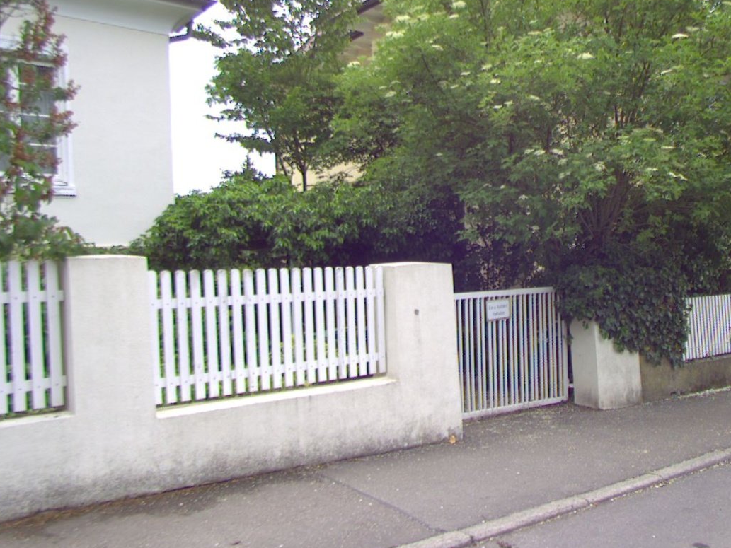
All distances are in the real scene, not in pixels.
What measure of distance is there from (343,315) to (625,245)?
461 centimetres

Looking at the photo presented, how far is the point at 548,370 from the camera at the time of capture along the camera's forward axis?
8.30 m

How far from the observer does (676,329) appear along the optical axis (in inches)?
343

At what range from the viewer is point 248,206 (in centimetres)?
901

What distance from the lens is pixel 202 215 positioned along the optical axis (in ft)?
32.5

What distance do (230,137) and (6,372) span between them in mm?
9489

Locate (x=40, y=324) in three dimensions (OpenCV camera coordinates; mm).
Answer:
(-2085, 313, 4822)

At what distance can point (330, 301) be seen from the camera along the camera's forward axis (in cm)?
596

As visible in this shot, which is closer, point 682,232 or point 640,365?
point 640,365

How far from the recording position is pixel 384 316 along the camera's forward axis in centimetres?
639

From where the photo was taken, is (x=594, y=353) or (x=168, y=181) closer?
(x=594, y=353)

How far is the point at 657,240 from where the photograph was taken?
28.1 feet

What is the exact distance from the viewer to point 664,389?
859cm

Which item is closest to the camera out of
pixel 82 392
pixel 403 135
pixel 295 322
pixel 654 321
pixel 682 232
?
pixel 82 392

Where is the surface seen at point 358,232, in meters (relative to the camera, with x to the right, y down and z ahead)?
(-0.07, -0.51, 8.95)

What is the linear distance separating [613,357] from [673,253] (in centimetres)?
174

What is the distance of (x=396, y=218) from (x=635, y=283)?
3174mm

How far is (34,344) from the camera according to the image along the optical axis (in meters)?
4.80

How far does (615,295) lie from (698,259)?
2.32 meters

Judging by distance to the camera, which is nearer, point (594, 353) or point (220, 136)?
point (594, 353)

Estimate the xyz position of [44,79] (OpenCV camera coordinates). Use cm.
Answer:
(-198, -116, 464)

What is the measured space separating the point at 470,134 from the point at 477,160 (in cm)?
60

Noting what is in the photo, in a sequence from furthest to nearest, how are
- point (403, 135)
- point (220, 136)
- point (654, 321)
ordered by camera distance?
point (220, 136)
point (654, 321)
point (403, 135)
